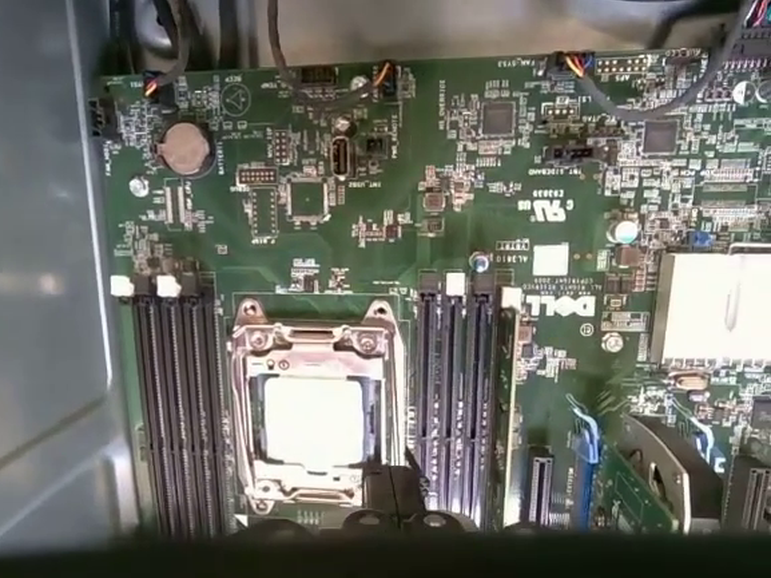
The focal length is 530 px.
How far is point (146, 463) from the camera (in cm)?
25.0
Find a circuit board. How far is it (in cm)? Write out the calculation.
Pixel: (471, 201)
Edge pixels: (114, 293), (704, 293)
Size in pixels = 704 − 114 = 590 px
True size ≈ 22.9 cm
Distance = focal length × true size ÷ size in pixels = 530 × 22.9 ÷ 590 = 20.6 cm
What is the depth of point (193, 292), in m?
0.211
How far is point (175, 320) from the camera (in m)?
0.231
